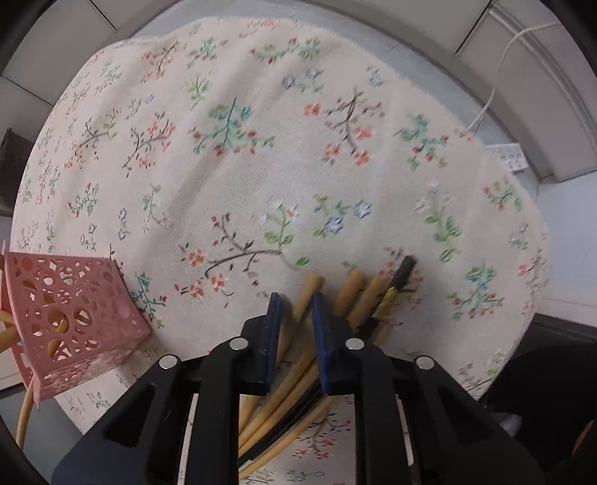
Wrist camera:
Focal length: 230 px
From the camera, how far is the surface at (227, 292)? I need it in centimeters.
about 12.9 centimeters

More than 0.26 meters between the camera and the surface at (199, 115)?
no

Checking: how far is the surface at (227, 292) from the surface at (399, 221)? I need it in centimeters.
about 11.0 centimeters

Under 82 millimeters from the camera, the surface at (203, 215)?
no

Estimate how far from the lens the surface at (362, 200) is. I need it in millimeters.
about 128 millimeters

